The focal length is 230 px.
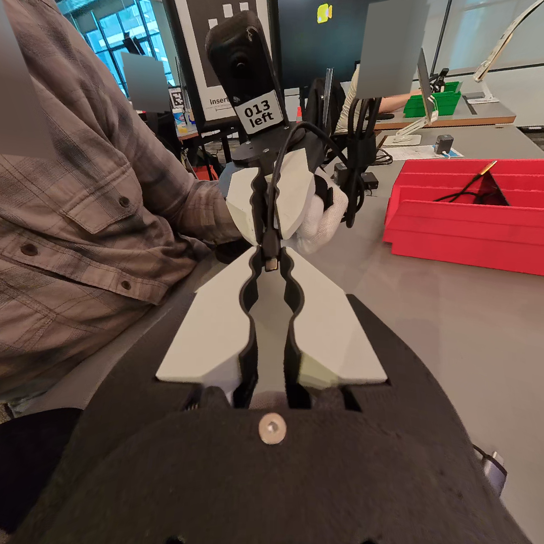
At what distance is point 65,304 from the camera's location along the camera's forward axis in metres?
0.255

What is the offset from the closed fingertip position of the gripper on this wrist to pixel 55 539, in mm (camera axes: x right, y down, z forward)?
(-35, 58, -116)

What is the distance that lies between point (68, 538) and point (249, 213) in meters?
0.140

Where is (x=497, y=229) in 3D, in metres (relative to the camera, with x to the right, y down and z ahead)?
(0.297, -0.056, 0.301)

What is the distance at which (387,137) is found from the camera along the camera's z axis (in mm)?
1297

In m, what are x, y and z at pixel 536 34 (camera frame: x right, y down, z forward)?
(3.402, -3.056, 2.939)

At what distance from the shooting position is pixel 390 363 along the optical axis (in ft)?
0.222

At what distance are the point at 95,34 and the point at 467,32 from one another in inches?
267.62

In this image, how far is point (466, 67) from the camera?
11.074 feet

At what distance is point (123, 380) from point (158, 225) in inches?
14.30

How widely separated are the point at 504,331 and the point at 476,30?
16.852 feet

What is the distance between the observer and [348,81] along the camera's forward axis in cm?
308.0

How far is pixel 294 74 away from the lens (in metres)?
3.151

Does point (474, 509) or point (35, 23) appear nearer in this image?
point (474, 509)

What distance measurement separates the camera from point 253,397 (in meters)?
0.239

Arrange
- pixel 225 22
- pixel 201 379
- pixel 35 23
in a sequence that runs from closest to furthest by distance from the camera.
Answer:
pixel 201 379, pixel 225 22, pixel 35 23

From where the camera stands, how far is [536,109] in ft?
10.637

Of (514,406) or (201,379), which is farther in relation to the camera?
(514,406)

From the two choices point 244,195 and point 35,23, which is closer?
point 244,195

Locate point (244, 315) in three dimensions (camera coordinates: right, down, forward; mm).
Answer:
(-10, 16, 83)

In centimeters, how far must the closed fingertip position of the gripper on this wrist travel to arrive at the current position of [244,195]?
4.7

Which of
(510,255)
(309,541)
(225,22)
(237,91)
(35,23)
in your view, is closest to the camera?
(309,541)

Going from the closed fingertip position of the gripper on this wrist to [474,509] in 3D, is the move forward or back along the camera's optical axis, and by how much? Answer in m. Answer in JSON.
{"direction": "back", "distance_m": 0.113}

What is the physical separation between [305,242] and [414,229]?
9.74 inches

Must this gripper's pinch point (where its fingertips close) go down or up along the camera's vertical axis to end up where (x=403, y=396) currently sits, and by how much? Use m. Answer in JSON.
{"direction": "down", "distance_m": 0.048}

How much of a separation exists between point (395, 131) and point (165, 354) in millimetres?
1835

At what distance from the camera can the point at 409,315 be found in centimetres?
29.7
